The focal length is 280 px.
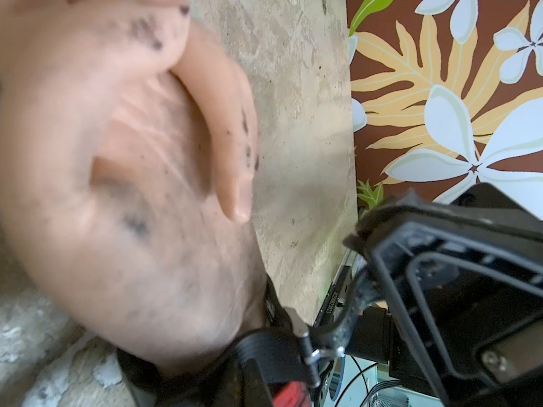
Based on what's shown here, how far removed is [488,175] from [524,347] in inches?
20.84

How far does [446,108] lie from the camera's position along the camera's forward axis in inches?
21.12

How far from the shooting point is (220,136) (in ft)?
0.258

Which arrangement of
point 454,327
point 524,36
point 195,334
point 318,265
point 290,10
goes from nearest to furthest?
point 195,334
point 454,327
point 290,10
point 318,265
point 524,36

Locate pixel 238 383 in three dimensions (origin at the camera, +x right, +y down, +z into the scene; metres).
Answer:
(-0.010, 0.048, 0.079)

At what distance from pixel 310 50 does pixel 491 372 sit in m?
0.312

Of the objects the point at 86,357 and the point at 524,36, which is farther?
the point at 524,36

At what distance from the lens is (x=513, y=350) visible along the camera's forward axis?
10.6cm

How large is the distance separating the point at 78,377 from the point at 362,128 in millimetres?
602

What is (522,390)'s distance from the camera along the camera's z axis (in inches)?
4.26

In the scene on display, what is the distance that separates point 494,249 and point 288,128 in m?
0.206

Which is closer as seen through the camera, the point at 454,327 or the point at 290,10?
the point at 454,327

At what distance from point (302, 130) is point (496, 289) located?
8.82 inches

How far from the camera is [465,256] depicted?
0.296 feet

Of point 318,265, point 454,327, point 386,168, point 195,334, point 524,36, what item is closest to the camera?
point 195,334

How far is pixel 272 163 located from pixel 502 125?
1.545ft

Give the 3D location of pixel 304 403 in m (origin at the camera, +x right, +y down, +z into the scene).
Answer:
(0.013, 0.076, 0.114)

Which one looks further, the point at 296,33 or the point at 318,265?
the point at 318,265

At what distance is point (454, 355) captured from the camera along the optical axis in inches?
4.30

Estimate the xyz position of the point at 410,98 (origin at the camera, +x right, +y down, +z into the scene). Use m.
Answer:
(0.249, -0.179, 0.554)

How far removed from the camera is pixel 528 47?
47.4cm

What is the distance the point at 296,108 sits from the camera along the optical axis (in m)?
0.290

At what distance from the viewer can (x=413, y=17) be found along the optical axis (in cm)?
51.9
